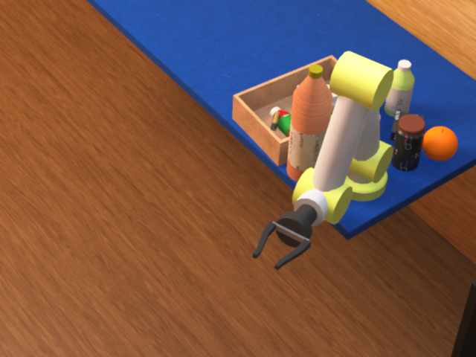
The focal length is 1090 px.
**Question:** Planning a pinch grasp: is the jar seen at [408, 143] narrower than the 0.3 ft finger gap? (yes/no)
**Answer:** yes

